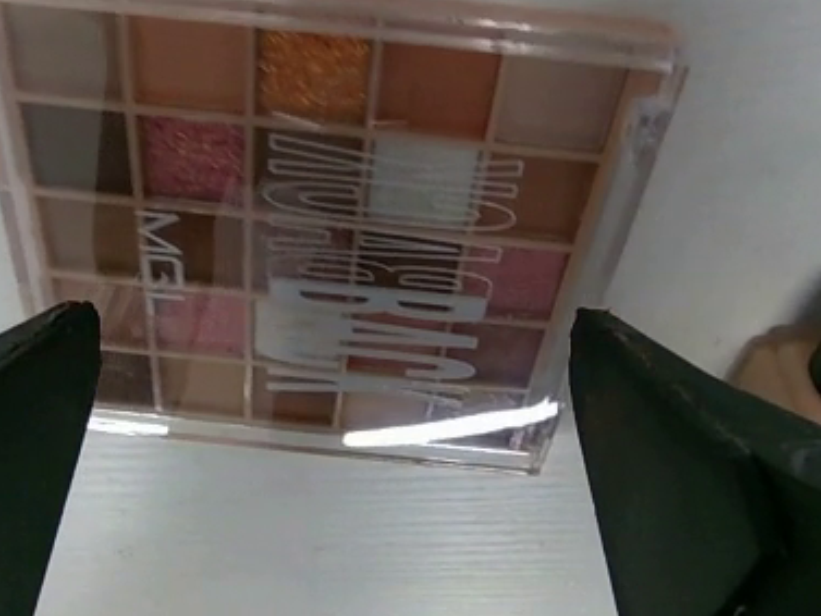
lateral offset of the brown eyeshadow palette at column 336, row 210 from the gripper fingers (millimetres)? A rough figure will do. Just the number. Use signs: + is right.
1
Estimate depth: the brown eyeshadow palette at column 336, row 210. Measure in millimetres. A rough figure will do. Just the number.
147
